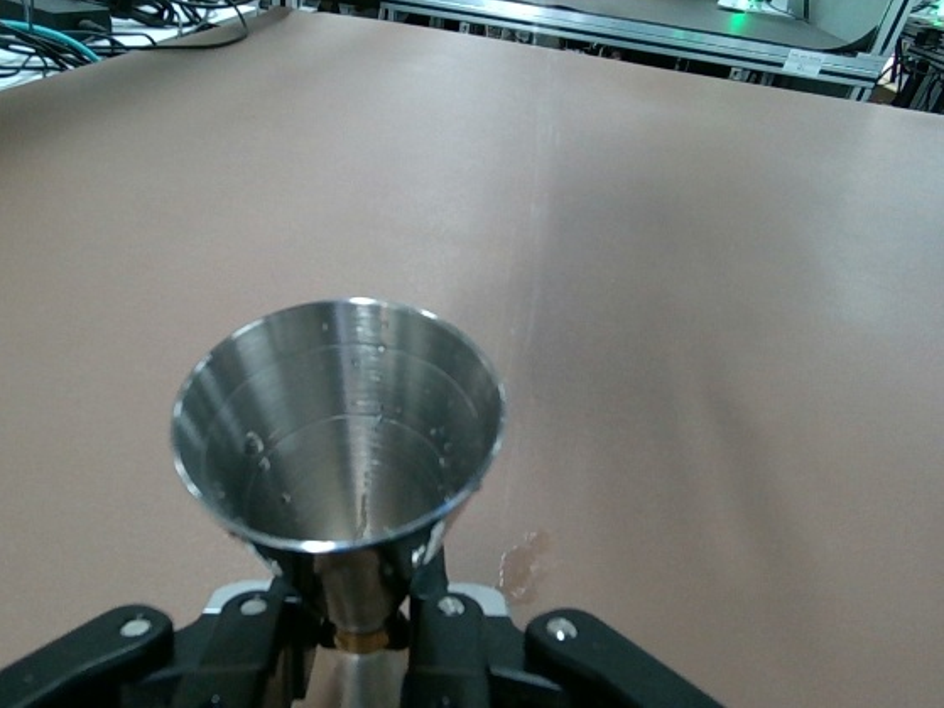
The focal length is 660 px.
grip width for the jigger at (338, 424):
0.049 meters
